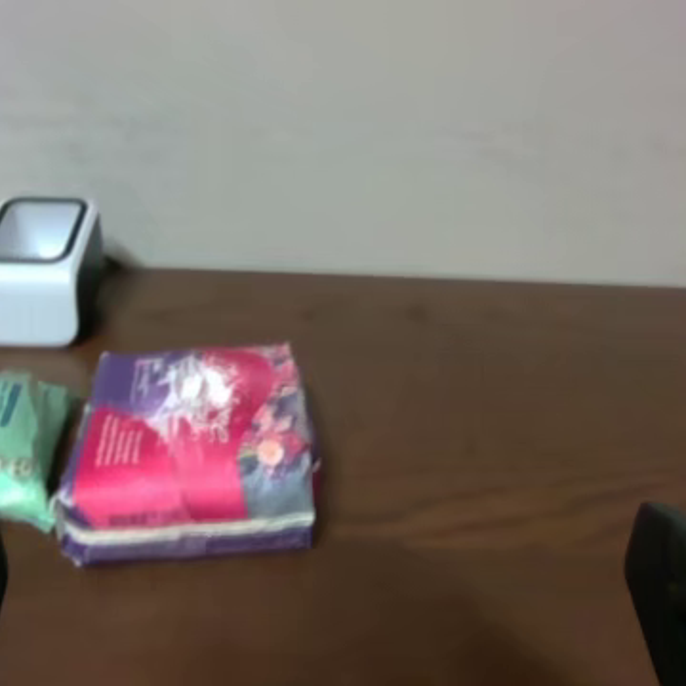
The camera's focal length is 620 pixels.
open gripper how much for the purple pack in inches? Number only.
4.4
